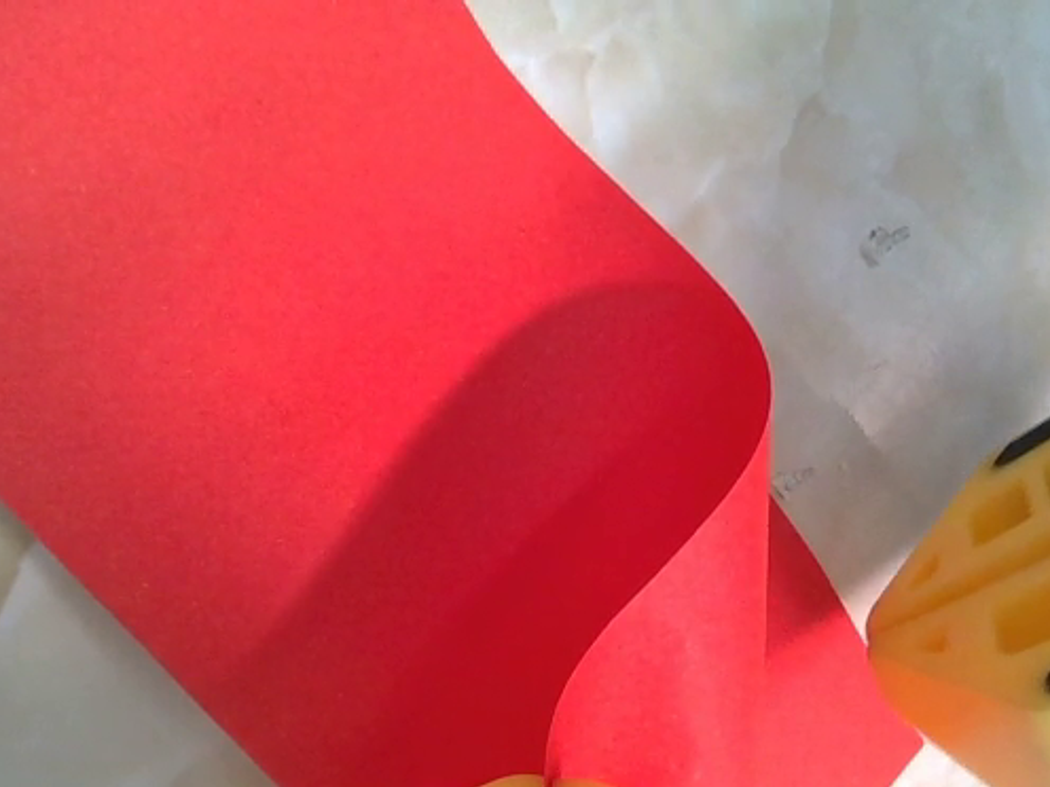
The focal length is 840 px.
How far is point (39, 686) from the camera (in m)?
0.103
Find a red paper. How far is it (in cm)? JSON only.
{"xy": [265, 297], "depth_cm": 11.5}
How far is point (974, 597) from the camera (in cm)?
11.3
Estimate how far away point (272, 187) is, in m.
0.115
